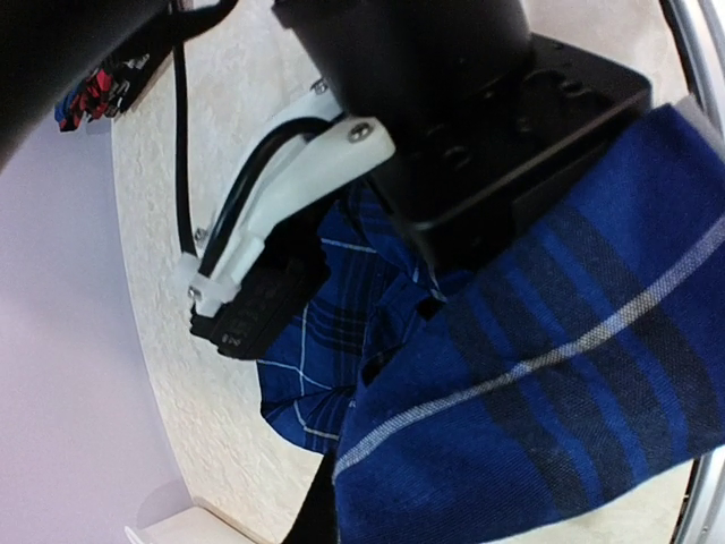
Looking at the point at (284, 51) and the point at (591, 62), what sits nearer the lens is the point at (591, 62).
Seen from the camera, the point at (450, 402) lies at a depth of 7.2 cm.
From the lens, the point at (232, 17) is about 32.3 cm away.
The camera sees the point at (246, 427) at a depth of 41.0 cm.
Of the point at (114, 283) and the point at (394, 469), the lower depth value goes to the point at (394, 469).
